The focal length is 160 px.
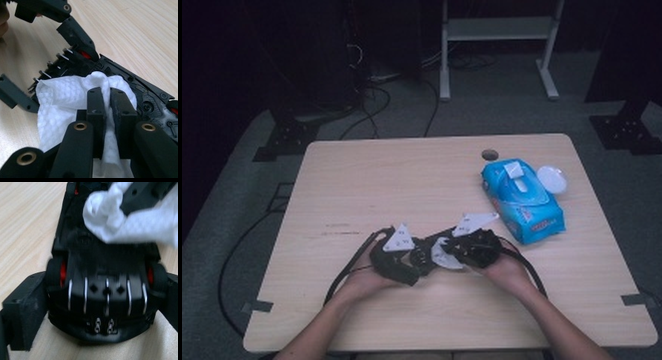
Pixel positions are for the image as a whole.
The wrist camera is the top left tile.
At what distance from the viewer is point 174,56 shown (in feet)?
0.64

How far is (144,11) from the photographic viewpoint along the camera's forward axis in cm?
24.2

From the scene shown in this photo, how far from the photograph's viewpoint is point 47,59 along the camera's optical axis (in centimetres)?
18.4

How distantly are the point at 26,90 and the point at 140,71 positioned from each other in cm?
12.3

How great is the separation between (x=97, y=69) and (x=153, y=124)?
70 mm

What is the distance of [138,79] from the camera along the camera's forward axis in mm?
110

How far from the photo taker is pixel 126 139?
75 mm

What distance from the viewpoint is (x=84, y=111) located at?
0.286 feet

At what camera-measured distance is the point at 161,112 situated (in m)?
0.10

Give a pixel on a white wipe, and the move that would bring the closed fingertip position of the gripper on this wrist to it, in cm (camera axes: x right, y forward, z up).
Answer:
(62, 100), offset (-2.5, -1.5, 0.0)

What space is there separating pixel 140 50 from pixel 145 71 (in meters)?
0.03

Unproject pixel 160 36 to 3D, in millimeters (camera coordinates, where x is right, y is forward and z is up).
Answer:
(95, 213, 69)

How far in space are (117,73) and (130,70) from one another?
0.07 meters

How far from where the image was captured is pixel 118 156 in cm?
7.4

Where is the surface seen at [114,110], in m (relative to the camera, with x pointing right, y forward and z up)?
(0.013, 0.085, -0.011)

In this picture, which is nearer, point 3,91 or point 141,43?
point 3,91

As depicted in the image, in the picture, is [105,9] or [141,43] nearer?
[141,43]

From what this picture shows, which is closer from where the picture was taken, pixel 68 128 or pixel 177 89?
pixel 68 128
